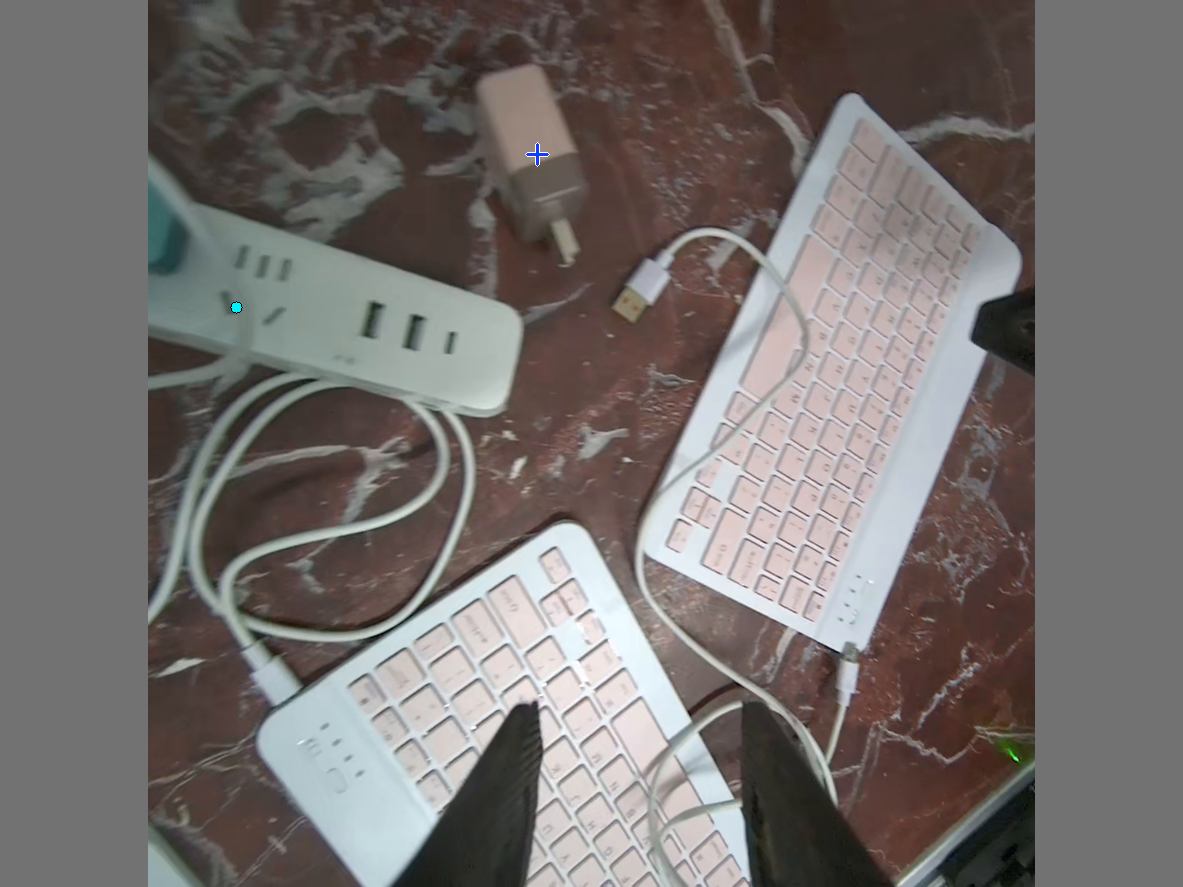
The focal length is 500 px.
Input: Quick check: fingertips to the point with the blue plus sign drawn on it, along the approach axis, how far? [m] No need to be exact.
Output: 0.14
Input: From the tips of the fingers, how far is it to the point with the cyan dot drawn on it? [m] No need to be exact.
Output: 0.18
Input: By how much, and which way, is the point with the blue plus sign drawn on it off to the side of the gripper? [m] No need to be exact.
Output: left 0.04
